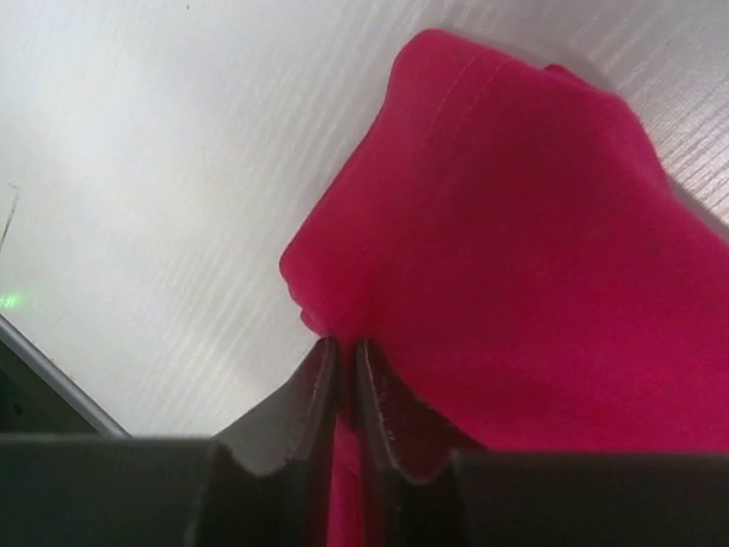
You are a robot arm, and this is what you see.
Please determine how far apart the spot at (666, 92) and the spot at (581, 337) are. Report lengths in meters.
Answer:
roughly 0.060 meters
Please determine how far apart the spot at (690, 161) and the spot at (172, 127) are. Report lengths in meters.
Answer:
roughly 0.147 meters
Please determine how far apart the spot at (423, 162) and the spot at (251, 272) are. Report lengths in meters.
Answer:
roughly 0.076 meters
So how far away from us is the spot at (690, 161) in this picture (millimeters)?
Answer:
roughly 128 millimeters
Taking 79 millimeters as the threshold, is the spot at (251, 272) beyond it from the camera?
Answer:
yes
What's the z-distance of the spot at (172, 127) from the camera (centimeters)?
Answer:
roughly 17.7 centimeters
